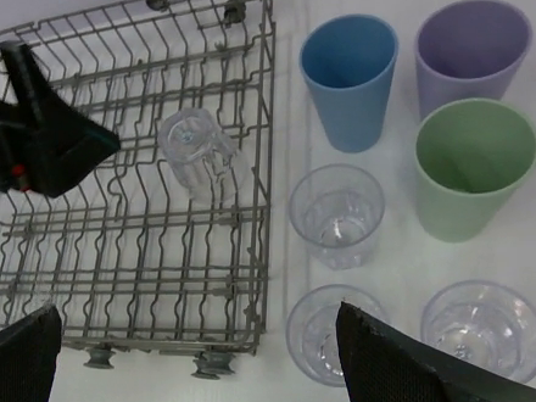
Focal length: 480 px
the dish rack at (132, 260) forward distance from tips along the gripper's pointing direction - 11 inches
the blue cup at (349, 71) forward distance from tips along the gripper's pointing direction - 15 inches
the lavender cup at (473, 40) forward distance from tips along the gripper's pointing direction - 13 inches
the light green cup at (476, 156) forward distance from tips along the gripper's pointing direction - 10 inches
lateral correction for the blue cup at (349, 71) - Right
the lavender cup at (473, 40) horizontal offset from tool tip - Right 10 inches
